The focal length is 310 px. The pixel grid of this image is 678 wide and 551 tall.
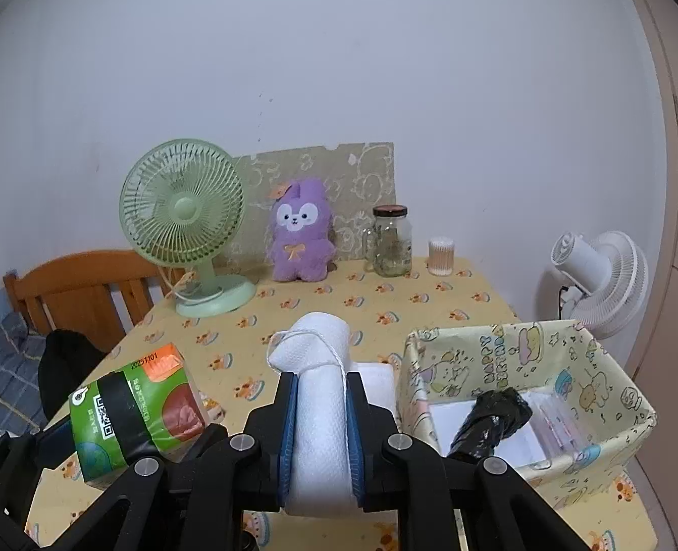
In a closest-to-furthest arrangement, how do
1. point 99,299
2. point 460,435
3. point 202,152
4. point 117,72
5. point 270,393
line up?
point 460,435, point 270,393, point 202,152, point 117,72, point 99,299

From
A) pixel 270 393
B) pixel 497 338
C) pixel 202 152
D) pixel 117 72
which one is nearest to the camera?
pixel 497 338

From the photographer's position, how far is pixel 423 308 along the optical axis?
1.689 feet

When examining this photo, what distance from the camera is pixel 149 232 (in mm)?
433

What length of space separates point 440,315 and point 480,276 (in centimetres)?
20.4

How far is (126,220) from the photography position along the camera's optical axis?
0.413m

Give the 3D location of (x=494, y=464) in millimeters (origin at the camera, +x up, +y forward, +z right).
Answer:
(-47, 63, 42)

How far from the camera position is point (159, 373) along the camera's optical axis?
0.126 metres

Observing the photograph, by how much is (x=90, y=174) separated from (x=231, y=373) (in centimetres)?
77.3

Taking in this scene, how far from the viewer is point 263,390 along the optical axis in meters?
0.354

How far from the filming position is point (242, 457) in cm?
6.5

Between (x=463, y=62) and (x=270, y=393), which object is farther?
(x=463, y=62)

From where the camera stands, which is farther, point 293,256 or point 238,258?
point 238,258

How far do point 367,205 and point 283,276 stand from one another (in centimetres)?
25.7

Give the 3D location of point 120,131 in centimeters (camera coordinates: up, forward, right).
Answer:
(41.0, 62.4, -57.7)

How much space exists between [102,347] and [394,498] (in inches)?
45.70

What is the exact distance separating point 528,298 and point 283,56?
2.996ft

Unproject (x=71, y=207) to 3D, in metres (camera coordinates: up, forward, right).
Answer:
(0.237, 0.686, -0.819)

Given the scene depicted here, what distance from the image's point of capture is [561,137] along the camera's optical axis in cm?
62.4

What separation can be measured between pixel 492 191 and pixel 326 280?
47.3 centimetres

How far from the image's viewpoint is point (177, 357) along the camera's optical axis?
13.4cm

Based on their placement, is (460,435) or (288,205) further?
(288,205)

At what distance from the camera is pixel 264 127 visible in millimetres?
653
